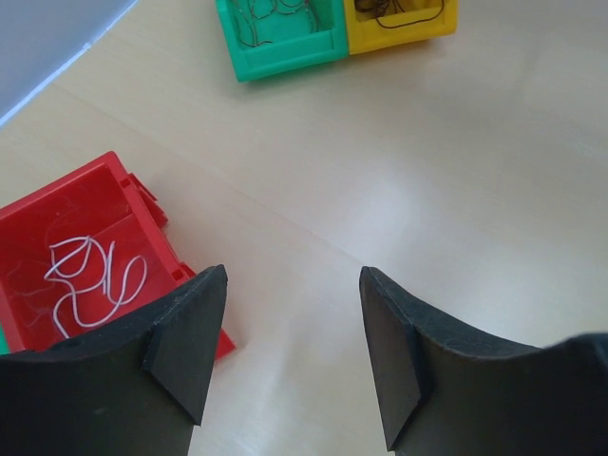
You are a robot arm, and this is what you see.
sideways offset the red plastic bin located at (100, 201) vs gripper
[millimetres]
172 millimetres left

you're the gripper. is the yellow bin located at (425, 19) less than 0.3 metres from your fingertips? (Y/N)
N

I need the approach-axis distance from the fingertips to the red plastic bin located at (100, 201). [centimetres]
~14.1 centimetres

